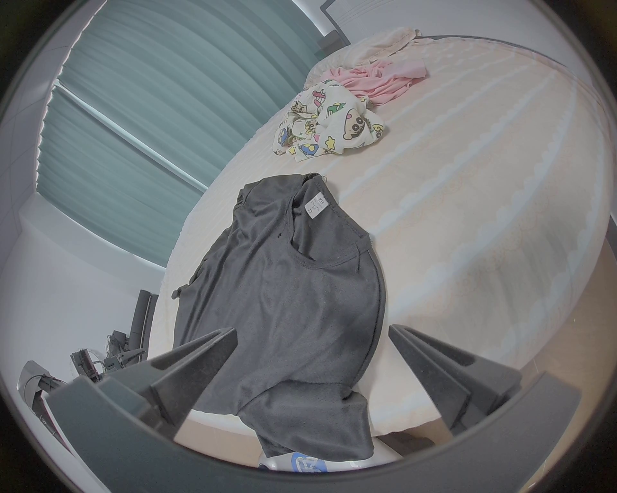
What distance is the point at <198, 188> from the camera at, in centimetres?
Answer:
Approximately 149.2 centimetres
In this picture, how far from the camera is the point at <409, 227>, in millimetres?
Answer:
Approximately 145 millimetres
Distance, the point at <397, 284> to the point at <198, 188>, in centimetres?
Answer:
Approximately 193.9 centimetres
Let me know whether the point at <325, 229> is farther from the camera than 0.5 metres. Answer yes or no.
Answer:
No
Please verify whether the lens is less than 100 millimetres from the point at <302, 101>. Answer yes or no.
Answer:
No
